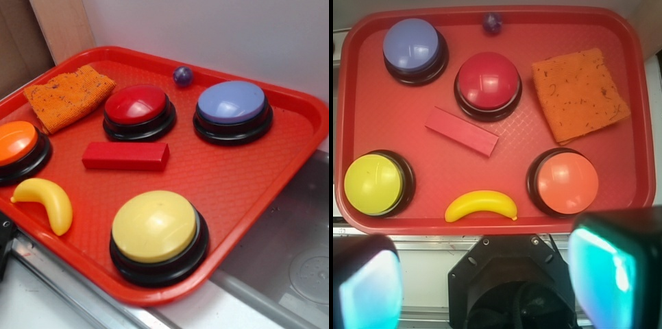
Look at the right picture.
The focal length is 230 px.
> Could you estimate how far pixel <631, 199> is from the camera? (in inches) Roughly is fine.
12in
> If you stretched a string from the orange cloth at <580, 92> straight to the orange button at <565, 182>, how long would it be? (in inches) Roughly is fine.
5in
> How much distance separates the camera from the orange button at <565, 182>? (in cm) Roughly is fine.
27cm
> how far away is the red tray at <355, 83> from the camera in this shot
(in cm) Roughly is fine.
30cm
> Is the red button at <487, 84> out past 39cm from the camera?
nope
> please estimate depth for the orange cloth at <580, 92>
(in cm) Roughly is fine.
29cm
